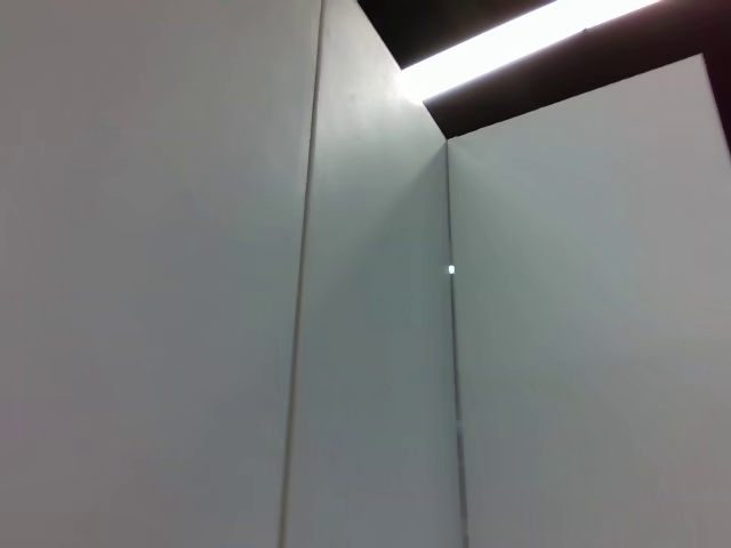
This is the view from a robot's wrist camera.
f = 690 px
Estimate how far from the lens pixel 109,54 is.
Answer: ~48 cm
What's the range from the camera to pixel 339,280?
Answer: ~73 cm
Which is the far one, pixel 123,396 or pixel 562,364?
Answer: pixel 562,364
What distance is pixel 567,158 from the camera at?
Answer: ~104 cm
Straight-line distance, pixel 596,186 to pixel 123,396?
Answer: ~76 cm
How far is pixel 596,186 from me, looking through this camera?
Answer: ~99 cm
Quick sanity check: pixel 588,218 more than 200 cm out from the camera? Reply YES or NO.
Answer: NO
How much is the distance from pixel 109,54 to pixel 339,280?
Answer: ~33 cm
